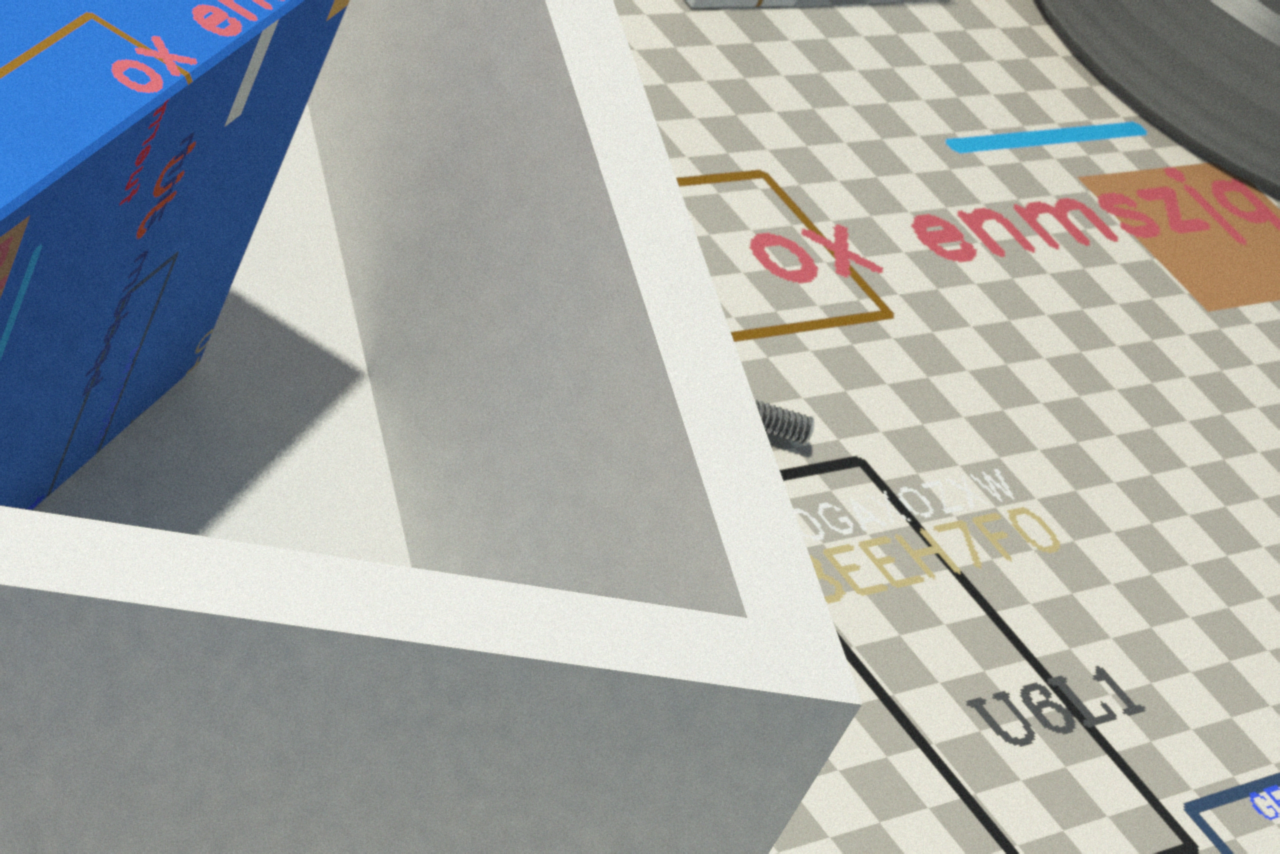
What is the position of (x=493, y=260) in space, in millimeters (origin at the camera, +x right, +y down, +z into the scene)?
(-20, -23, 440)

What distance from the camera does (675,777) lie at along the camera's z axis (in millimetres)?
350

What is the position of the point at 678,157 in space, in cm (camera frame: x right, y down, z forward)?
(0.7, -4.9, 57.1)

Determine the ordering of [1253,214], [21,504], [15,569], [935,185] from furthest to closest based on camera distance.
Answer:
1. [1253,214]
2. [935,185]
3. [21,504]
4. [15,569]

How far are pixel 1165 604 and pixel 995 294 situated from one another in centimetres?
7.9

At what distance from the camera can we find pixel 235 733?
331mm

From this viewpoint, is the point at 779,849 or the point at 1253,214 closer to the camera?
the point at 779,849

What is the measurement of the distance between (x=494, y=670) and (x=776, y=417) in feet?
0.604

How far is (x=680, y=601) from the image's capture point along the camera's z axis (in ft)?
1.209

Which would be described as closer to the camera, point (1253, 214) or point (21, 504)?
point (21, 504)

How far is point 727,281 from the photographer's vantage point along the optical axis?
21.49 inches

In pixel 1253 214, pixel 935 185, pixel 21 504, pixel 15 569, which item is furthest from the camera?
pixel 1253 214

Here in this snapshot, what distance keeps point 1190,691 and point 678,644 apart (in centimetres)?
18.7

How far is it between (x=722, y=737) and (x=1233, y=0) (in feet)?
1.089

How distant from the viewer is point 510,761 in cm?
34.3

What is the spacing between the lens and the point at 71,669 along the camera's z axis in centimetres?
31.9

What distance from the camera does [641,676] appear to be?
338 millimetres

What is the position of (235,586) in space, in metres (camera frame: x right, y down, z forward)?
(-0.041, 0.016, 0.322)

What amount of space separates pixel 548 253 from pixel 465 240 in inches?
1.26

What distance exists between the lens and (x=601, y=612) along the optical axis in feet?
1.124

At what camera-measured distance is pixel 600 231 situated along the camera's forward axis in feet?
1.337

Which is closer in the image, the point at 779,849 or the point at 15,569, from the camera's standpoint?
the point at 15,569

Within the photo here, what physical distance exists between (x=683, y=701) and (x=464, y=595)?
0.088 feet
